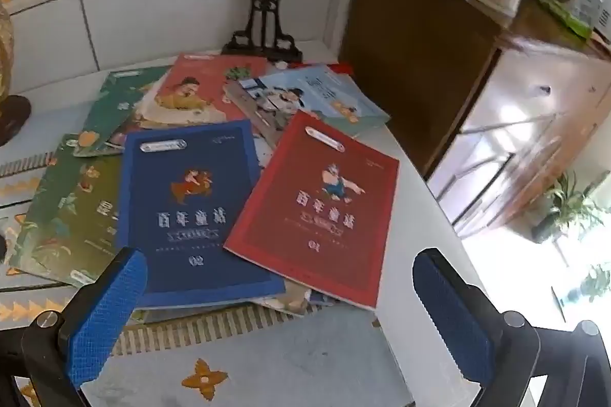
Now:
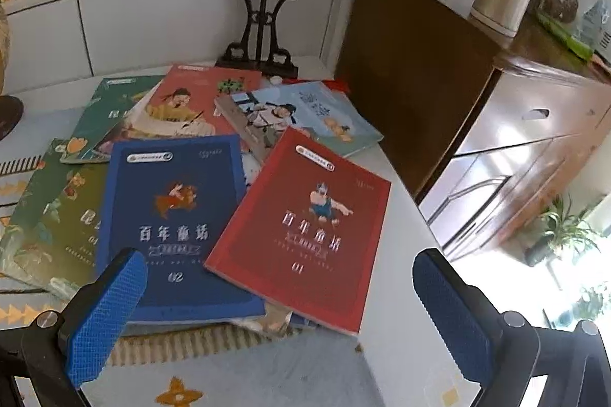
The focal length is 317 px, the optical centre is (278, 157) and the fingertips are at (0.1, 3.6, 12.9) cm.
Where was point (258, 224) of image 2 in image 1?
[274, 206]
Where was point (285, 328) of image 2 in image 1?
[305, 305]
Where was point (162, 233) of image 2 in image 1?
[181, 219]
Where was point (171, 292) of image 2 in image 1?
[191, 276]
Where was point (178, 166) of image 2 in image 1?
[192, 153]
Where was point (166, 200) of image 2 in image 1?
[182, 187]
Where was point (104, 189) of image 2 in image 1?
[120, 180]
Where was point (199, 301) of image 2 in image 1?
[220, 284]
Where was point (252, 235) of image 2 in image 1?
[269, 216]
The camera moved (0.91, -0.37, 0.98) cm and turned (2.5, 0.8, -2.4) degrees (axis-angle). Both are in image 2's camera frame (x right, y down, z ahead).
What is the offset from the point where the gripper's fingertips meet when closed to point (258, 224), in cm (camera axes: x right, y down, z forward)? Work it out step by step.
Match in image 1: (274, 206)
Lens distortion: small
Without the rotation = (274, 206) rotated by (-2.5, -0.8, 2.4) degrees = (267, 220)
Parallax in x = 267 − 258 = 9 px, too small to triangulate
Depth ≈ 31.7 cm
Right of the camera ≈ -2.0 cm
Down from the camera ≈ 6.9 cm
Offset = (right, down, depth) − fingertips = (-2.0, 6.9, 31.7) − (0.1, 3.6, 12.9) = (-2.1, 3.3, 18.8) cm
Between the fingers? no
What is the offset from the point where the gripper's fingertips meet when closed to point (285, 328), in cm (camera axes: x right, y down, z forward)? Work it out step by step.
Match in image 1: (305, 305)
Lens distortion: too large to triangulate
Depth ≈ 26.1 cm
Right of the camera ≈ 0.7 cm
Down from the camera ≈ 15.7 cm
Offset = (right, down, depth) − fingertips = (0.7, 15.7, 26.1) − (0.1, 3.6, 12.9) = (0.6, 12.1, 13.2) cm
Between the fingers? no
